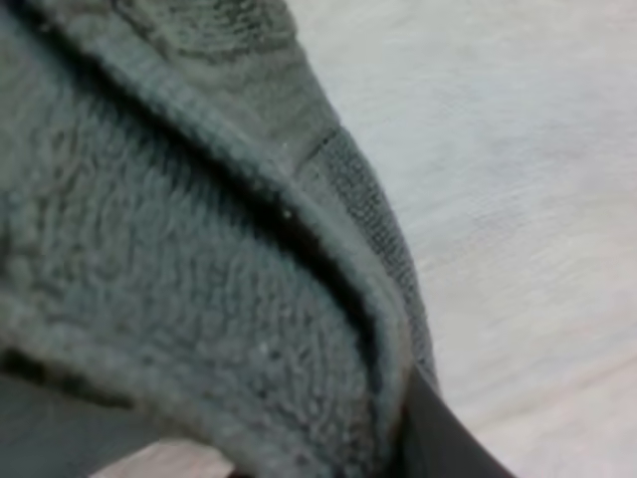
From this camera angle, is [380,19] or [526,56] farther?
[526,56]

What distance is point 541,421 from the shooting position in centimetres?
35.5

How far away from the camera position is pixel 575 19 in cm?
34.3

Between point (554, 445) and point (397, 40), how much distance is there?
24.8 centimetres

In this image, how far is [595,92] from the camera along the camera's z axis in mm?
353

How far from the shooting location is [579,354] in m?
0.364

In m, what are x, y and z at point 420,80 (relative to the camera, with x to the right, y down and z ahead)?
(0.044, -0.085, 0.303)

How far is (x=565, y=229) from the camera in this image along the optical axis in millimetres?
351

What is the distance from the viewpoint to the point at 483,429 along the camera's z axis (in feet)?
1.108

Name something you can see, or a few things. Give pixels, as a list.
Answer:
- held towel (188, 299)

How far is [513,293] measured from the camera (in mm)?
339

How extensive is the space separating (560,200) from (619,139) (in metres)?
0.057

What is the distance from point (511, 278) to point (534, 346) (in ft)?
0.144

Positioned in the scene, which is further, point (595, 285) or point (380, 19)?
point (595, 285)

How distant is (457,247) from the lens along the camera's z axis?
0.320m

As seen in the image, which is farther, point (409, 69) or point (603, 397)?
point (603, 397)

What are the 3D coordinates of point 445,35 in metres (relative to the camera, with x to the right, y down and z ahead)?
(0.057, -0.108, 0.307)

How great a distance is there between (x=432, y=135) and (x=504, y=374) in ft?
0.457
